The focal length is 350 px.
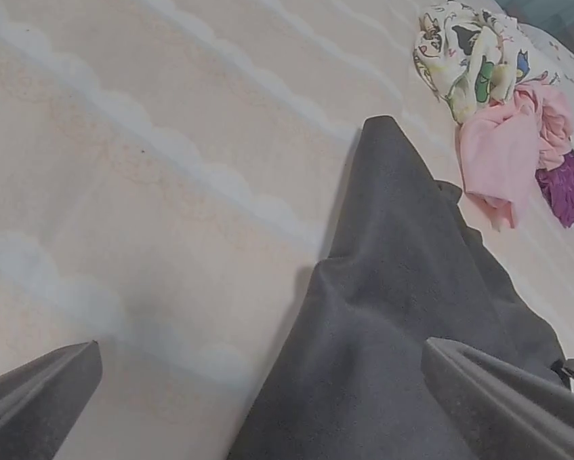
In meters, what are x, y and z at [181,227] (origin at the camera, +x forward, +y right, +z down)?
(0.143, -0.043, 0.000)

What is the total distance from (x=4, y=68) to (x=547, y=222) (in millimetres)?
629

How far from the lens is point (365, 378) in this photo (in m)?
0.156

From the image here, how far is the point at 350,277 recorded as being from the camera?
0.536 ft

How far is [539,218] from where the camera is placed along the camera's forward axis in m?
0.444

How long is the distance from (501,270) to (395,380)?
6.35 inches

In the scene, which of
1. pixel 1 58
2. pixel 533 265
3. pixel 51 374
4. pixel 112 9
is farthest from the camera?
pixel 533 265

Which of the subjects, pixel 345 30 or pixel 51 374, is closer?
pixel 51 374

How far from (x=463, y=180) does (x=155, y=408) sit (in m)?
0.313

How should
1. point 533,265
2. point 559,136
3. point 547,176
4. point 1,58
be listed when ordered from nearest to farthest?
point 1,58
point 533,265
point 559,136
point 547,176

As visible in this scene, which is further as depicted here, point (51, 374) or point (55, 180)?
point (55, 180)

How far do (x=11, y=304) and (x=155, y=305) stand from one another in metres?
0.051

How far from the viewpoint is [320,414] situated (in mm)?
140

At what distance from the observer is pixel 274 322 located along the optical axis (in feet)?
0.515

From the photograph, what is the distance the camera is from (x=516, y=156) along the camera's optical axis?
1.016ft

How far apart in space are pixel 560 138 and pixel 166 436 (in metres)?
0.590

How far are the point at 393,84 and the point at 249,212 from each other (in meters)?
0.202

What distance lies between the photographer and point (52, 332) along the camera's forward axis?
0.103m

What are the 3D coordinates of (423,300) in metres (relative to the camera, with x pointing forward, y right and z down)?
(0.186, 0.074, 0.039)

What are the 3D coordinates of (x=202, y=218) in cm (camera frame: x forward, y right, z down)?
(15.0, -3.7, -0.5)

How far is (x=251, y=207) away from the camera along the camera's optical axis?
167mm

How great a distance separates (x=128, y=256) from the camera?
4.96 inches

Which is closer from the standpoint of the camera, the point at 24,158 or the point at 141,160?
the point at 24,158
